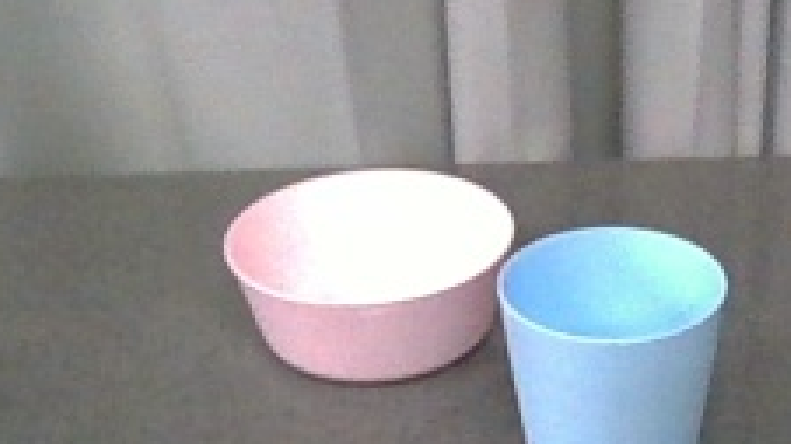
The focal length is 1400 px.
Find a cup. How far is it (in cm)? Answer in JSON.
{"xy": [614, 309], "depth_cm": 50.5}
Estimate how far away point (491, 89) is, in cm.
72.8
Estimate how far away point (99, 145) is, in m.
0.76
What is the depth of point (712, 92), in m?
0.73
